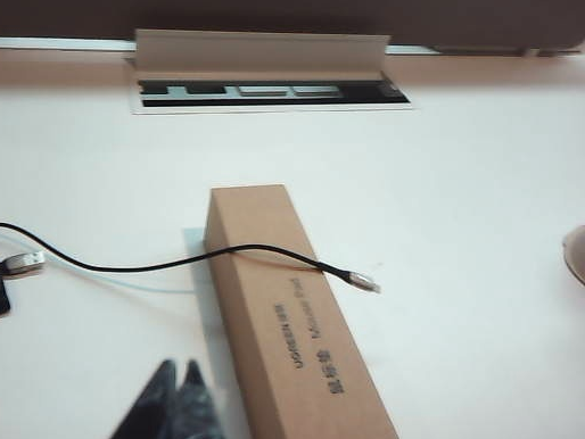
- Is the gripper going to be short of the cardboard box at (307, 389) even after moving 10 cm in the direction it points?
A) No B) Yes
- B) Yes
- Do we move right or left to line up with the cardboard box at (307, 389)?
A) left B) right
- B) right
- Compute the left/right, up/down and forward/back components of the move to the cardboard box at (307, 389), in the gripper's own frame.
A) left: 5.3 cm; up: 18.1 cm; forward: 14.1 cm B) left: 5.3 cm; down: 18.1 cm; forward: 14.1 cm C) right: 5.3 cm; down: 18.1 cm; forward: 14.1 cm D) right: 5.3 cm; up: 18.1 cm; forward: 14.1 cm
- C) right: 5.3 cm; down: 18.1 cm; forward: 14.1 cm
